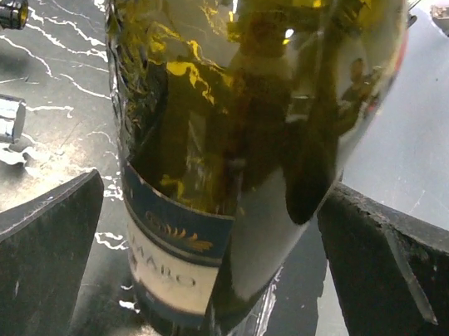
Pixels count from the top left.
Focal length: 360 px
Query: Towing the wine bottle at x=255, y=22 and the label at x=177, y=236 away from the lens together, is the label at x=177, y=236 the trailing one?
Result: No.
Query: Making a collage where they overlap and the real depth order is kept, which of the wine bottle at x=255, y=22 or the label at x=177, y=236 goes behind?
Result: The label.
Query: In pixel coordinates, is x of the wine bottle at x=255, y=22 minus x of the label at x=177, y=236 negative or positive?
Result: Positive.
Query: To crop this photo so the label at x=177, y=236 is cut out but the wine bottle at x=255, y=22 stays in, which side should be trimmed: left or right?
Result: Left.
